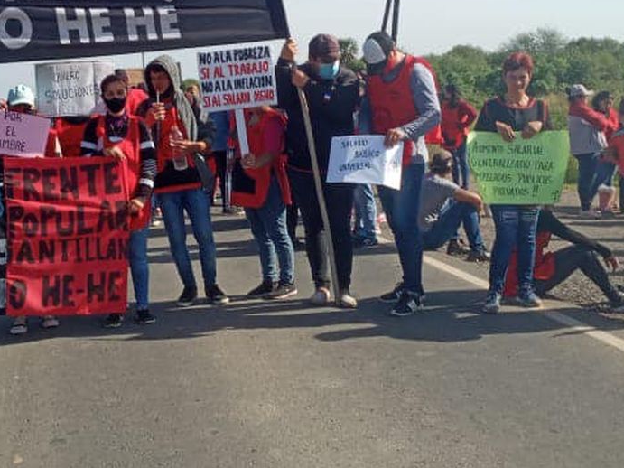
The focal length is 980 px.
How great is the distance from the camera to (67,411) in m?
5.45

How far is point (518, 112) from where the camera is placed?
7815 millimetres

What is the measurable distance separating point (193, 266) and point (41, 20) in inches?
170

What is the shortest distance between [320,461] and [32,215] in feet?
11.1

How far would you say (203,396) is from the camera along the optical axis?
5657mm

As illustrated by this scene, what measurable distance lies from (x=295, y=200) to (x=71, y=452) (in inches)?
145

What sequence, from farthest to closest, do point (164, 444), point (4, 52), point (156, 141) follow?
point (156, 141) → point (4, 52) → point (164, 444)

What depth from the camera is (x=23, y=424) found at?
5276 mm

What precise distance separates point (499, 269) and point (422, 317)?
724 millimetres

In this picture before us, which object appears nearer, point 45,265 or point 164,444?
point 164,444

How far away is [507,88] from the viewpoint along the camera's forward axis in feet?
25.5

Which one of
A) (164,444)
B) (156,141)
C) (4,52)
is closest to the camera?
(164,444)

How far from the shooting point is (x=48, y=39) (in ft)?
20.6

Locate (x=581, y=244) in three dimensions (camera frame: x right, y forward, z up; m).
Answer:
(2.15, 7.95, -0.07)

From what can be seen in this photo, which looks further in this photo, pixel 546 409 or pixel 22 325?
pixel 22 325

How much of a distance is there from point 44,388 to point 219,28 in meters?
2.70

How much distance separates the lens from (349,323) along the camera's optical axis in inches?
288

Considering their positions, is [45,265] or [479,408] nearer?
[479,408]

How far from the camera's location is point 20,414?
214 inches

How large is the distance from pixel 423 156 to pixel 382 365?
193 cm

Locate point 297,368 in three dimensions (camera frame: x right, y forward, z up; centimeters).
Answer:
(-9, 620, -84)

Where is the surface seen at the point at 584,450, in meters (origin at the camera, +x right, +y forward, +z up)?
(1.28, 4.73, -1.01)

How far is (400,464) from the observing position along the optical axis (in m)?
4.61
